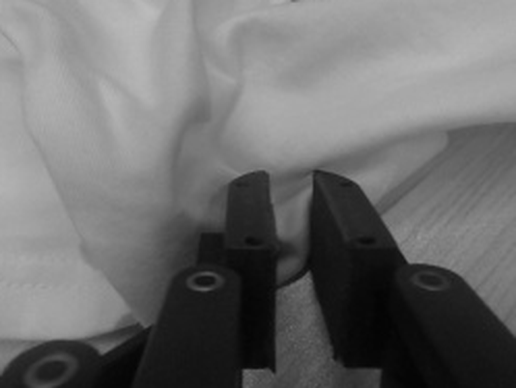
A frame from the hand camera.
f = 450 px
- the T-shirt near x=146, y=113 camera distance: 0.092 metres
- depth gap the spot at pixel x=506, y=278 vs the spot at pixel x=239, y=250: 0.033 metres
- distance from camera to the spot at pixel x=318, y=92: 0.107 metres
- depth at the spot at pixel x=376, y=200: 0.102 metres
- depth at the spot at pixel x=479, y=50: 0.105 metres
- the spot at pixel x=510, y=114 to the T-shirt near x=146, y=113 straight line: 0.079 metres
